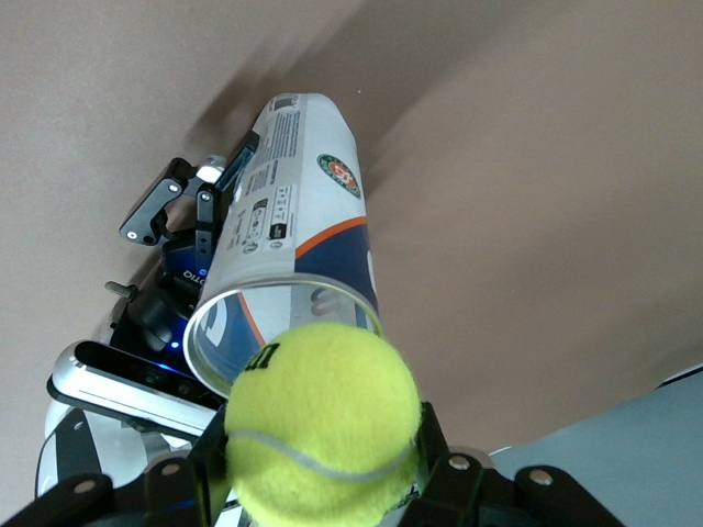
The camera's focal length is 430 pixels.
Which of the surface at [102, 120] and the surface at [26, 360] is at the front, depth-wise?
Between the surface at [26, 360] and the surface at [102, 120], the nearer to the camera turns out to be the surface at [102, 120].
Less than 200 mm from the camera: is that where the surface at [118, 244] is? Write 1 for yes and 0 for no.
0
How far away does the surface at [654, 172] sit from the point where this was shot?
The estimated depth of the surface at [654, 172] from the camera is 369 mm.
distance camera the surface at [53, 147]
The photo places the surface at [53, 147] at a depth of 310 mm.
